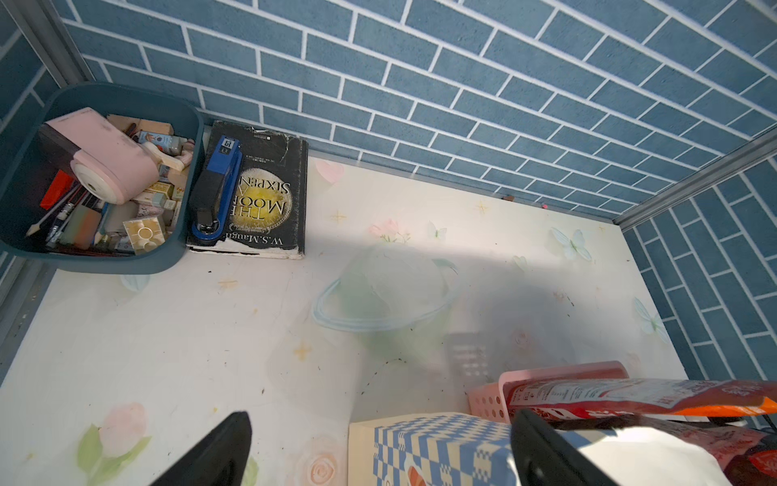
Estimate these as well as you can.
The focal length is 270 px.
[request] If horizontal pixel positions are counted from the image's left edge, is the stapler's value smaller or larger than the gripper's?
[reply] smaller
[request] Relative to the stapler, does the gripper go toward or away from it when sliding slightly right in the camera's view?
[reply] away from
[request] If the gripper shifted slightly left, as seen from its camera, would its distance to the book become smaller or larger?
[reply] smaller
